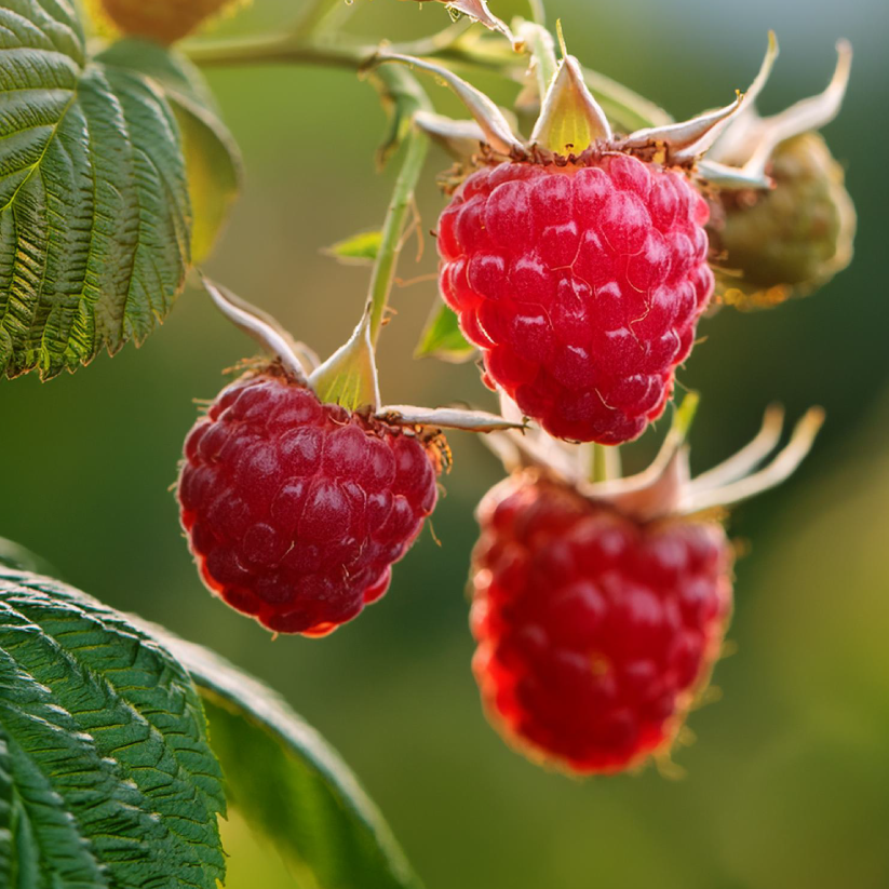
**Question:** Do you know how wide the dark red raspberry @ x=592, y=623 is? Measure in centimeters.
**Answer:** 2 cm

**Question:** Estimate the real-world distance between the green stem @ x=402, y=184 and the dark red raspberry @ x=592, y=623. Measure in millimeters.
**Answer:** 48 mm

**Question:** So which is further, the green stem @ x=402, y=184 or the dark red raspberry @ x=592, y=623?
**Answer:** the dark red raspberry

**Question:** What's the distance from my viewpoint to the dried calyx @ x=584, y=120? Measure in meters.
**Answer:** 0.11 m

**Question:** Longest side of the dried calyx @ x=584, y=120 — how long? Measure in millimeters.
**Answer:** 24 mm

